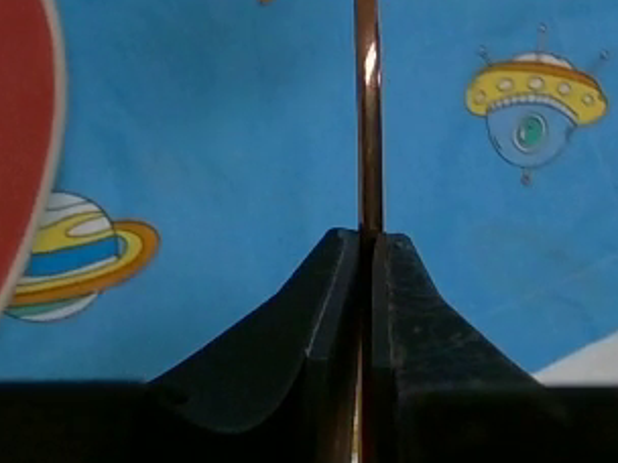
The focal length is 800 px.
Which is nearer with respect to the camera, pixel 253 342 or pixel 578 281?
pixel 253 342

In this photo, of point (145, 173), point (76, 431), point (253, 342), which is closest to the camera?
point (76, 431)

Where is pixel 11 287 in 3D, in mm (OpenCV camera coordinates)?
(-78, 14, 221)

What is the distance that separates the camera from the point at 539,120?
0.272m

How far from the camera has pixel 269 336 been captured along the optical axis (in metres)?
0.096

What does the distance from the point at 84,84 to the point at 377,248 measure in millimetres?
140

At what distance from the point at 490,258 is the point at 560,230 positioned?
0.029m

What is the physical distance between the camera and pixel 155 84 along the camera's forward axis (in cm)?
24.3

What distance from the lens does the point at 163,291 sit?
253 mm

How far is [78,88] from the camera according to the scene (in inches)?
9.41

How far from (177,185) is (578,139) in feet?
0.460

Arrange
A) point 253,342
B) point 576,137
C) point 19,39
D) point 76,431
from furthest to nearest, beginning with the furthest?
point 576,137 > point 19,39 > point 253,342 > point 76,431

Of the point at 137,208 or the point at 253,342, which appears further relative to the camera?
the point at 137,208

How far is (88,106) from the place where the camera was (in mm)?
240

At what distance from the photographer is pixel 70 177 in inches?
9.54

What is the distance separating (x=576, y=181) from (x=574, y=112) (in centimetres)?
2.5

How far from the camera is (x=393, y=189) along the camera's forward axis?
0.264 metres

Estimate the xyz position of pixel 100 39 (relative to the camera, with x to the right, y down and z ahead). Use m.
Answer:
(-0.061, -0.057, 0.238)

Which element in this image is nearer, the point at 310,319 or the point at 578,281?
the point at 310,319

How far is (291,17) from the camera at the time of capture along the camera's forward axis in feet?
0.814

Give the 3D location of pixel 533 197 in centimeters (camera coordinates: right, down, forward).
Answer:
(8.0, -1.2, 27.5)

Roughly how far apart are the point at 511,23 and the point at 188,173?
120mm

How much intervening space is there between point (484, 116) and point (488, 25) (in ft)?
0.103
